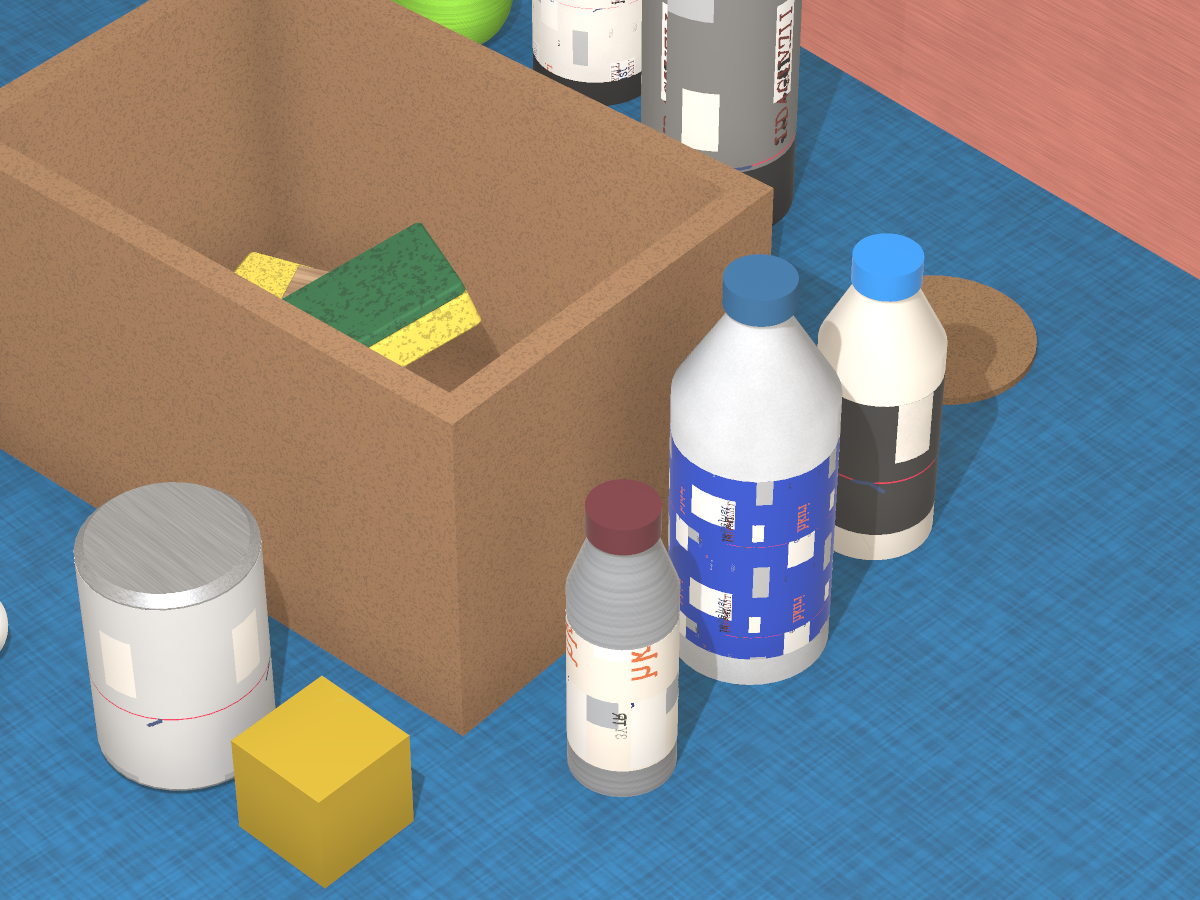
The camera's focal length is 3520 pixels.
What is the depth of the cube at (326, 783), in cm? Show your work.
Actual size ≈ 6.9 cm
Edge pixels: (272, 711), (376, 848)
Apparent size = √((376 - 272)² + (848 - 711)²) = 172 px
Distance from the camera = focal length × actual size / apparent size = 3520 × 6.9 / 172 = 141.2 cm
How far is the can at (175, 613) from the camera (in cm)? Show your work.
Actual size ≈ 12.6 cm
Edge pixels: (159, 483), (197, 788)
Apparent size = √((197 - 159)² + (788 - 483)²) = 307 px
Distance from the camera = focal length × actual size / apparent size = 3520 × 12.6 / 307 = 144.5 cm
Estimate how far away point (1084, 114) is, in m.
1.944
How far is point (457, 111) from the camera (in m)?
1.563
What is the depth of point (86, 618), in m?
1.400
